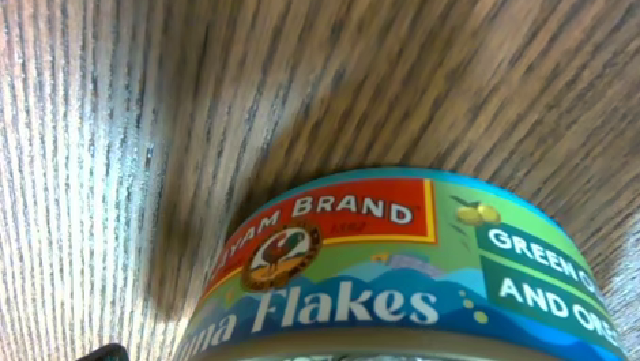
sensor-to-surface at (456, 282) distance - 5.4 cm.
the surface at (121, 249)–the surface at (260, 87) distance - 5.0 cm.
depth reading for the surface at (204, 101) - 6.8 cm.
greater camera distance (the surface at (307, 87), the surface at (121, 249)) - The surface at (121, 249).
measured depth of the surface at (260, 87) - 6.6 cm.
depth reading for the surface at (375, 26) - 5.8 cm.
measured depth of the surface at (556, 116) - 6.0 cm.
